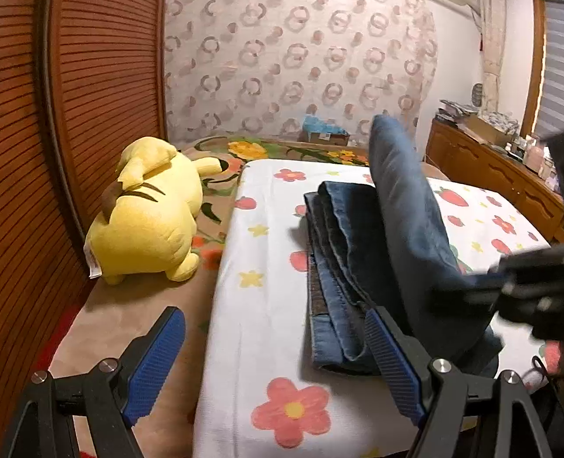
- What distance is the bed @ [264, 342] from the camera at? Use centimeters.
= 19.7
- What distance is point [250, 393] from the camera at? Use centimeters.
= 16.1
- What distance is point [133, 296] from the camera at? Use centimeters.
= 48.2
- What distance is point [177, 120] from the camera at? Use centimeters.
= 192.8
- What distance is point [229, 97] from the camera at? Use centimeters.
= 185.9
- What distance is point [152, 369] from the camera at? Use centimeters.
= 7.4
